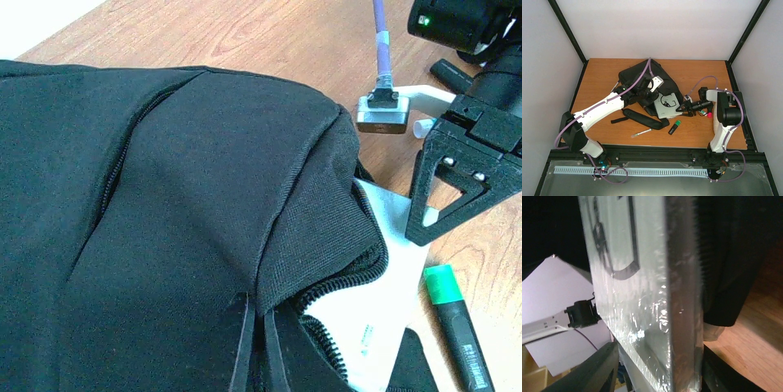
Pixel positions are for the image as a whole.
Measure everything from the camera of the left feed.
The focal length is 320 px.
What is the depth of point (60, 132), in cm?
26.0
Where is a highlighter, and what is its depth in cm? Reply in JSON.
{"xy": [456, 326], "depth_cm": 27.0}
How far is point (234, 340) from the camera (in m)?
0.067
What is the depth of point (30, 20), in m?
0.414
